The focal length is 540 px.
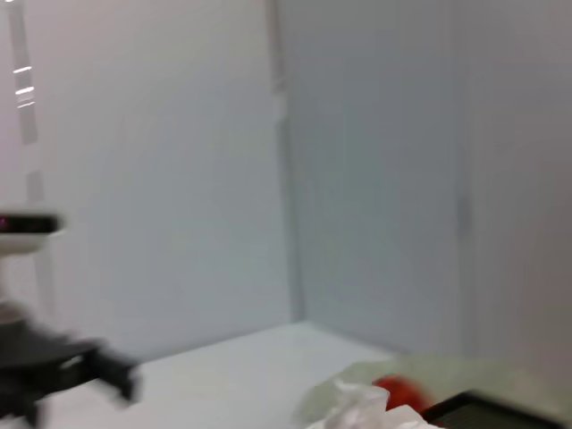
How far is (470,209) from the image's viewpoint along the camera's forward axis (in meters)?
0.593

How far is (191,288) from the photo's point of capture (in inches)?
35.22

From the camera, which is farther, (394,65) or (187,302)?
(187,302)

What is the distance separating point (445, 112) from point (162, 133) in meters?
0.452

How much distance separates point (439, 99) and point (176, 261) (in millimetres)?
488

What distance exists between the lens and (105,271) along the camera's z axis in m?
0.830

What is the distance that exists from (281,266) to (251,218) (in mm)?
104

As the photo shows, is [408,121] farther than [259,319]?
No

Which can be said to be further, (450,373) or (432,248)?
(432,248)

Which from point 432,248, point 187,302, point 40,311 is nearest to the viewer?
point 432,248

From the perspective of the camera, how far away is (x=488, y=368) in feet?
1.942

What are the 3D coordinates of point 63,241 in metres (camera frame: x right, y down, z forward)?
(-0.336, 0.038, 0.800)

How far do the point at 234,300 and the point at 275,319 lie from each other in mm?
88

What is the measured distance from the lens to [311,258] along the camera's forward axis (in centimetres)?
87.8

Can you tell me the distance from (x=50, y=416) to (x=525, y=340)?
0.570m

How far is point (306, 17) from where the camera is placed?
814mm

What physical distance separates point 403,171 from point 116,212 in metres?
0.440

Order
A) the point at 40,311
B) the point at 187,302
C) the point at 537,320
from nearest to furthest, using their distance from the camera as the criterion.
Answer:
the point at 537,320, the point at 40,311, the point at 187,302

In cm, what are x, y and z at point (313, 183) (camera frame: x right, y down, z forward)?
(3.3, -5.1, 84.9)

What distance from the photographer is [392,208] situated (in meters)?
0.700

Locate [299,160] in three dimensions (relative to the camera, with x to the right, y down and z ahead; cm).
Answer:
(1.2, -9.0, 87.4)

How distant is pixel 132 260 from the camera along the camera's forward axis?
848 mm

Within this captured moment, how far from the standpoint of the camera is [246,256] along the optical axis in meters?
0.936
